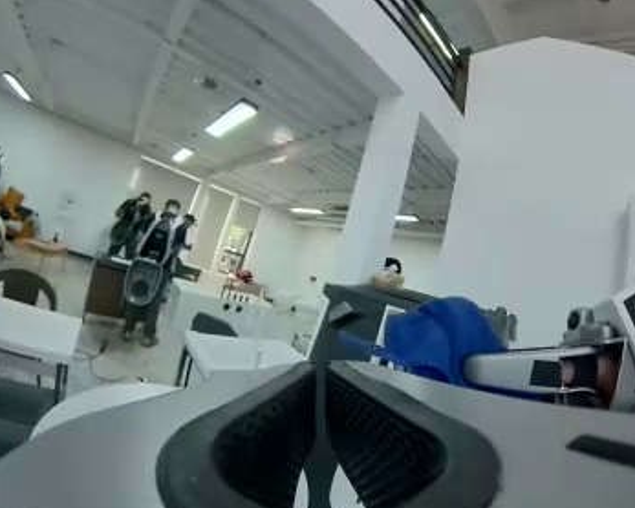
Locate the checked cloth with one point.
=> I don't see a checked cloth.
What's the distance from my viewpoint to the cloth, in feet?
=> About 0.7 ft from the camera.
